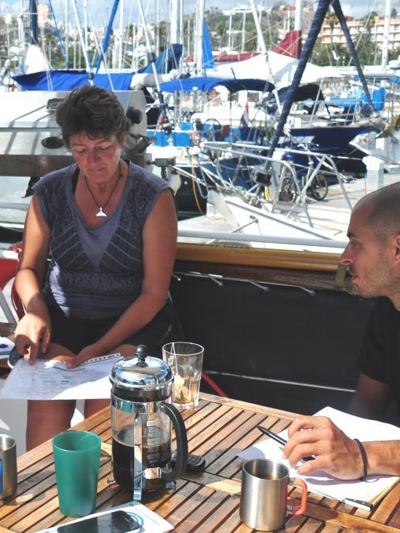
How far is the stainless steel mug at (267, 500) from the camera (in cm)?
132.8
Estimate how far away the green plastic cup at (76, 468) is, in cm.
136.2
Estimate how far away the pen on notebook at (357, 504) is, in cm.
140.9
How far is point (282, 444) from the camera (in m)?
1.670
